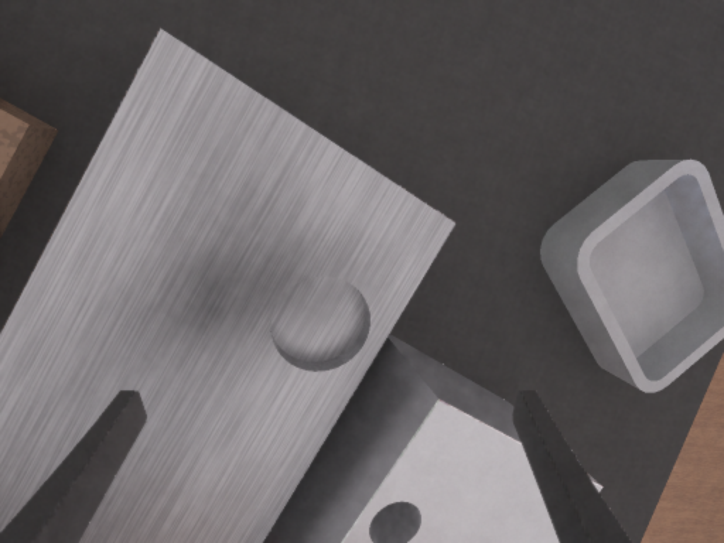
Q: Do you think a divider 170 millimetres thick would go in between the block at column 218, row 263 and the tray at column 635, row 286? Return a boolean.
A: False
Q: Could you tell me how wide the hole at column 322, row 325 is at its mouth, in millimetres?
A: 43 millimetres.
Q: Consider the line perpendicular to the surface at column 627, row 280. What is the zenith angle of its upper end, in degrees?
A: 0 deg.
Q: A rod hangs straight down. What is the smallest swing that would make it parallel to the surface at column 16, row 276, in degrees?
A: 90 deg.
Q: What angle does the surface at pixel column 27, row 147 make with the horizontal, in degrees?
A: 90 deg.
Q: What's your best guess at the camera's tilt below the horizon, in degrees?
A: 70 deg.
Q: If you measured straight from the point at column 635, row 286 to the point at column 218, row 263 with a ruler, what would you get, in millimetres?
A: 252 millimetres.
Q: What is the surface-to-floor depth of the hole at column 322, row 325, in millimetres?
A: 10 millimetres.
